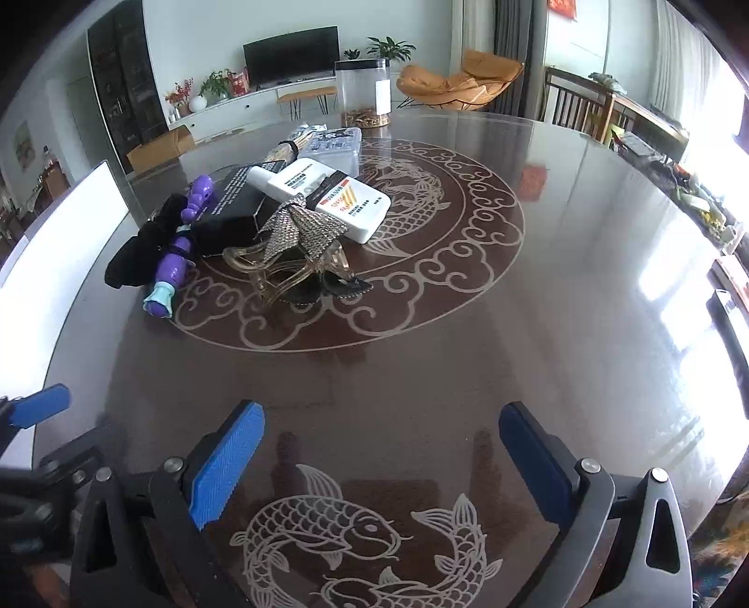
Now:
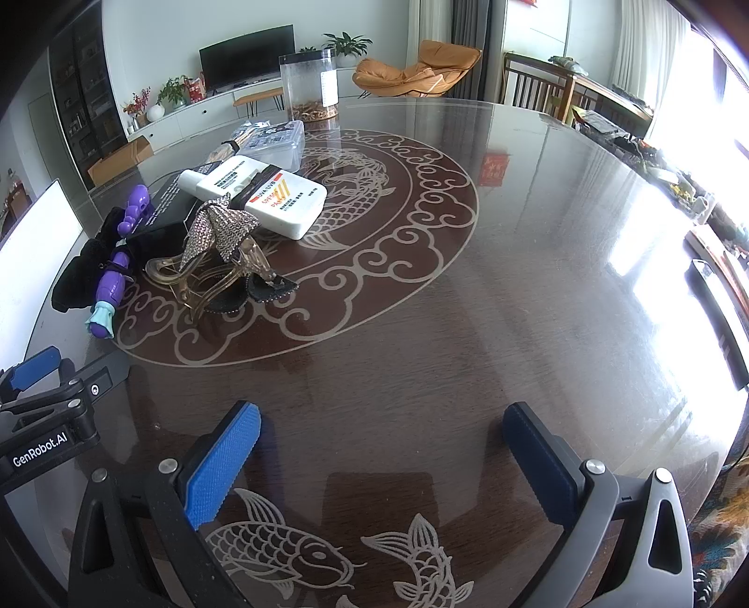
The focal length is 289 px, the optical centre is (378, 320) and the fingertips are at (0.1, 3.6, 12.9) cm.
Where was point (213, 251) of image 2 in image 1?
[296, 247]
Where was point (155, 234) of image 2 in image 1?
[214, 223]
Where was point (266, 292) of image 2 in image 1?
[341, 289]
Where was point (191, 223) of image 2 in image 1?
[265, 218]
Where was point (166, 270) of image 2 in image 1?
[240, 259]
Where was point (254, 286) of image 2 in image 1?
[327, 283]
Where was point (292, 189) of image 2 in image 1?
[359, 195]
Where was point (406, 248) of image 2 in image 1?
[461, 261]
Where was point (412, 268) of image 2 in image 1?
[466, 279]
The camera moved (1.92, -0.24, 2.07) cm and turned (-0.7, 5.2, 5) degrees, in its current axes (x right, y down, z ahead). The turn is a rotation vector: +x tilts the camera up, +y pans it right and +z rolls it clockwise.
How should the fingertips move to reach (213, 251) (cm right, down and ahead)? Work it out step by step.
Same point in image 1: (296, 247)
Lens distortion: too large to triangulate
Estimated depth: about 18.0 cm
Right of the camera: about -11.9 cm
Down from the camera: about -5.0 cm
Offset = (right, down, depth) - fingertips = (-11.9, -5.0, 18.0) - (0.1, 3.6, 12.9) = (-12.0, -8.6, 5.1) cm
Would the fingertips close on that exact spot? no
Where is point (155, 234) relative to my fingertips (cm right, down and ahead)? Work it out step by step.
Same point in image 1: (214, 223)
Lens distortion: too large to triangulate
Estimated depth: about 15.7 cm
Right of the camera: about -16.2 cm
Down from the camera: about -6.3 cm
Offset = (right, down, depth) - fingertips = (-16.2, -6.3, 15.7) - (0.1, 3.6, 12.9) = (-16.3, -9.9, 2.8) cm
Would the fingertips close on that exact spot? no
